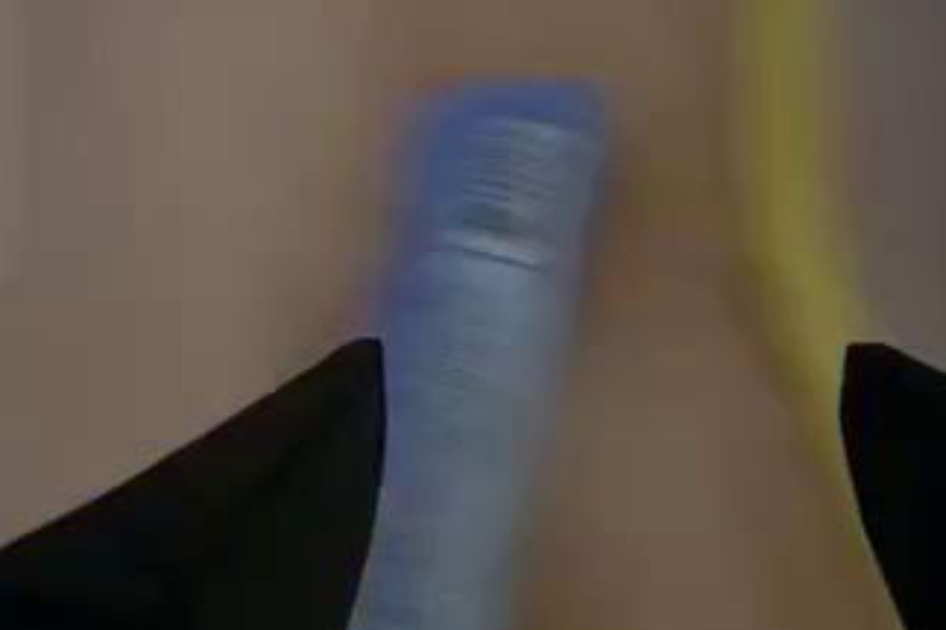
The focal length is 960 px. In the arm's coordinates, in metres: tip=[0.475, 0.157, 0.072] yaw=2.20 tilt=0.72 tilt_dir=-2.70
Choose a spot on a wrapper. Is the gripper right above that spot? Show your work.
Wrapper: at (464, 350)
Where the gripper would land: (513, 450)
Error right in the picture ≈ -0.011 m
Error up in the picture ≈ 0.015 m
Picture right, in the arm's axes = (cos(yaw), sin(yaw)) = (cos(2.20), sin(2.20)) = (-0.589, 0.808)
Picture up, in the arm's axes = (-sin(yaw), cos(yaw)) = (-0.808, -0.589)
Move = error right * picture right + error up * picture up = -0.011 * (-0.589, 0.808) + 0.015 * (-0.808, -0.589) = (-0.006, -0.018) m
Goal = tip + move = (0.475, 0.157) + (-0.006, -0.018) = (0.469, 0.139) m
Length of the move = sqrt((-0.006)^2 + (-0.018)^2) = 0.019 m
Lined up (within 0.02 m)? 0.019 < 0.02, so yes
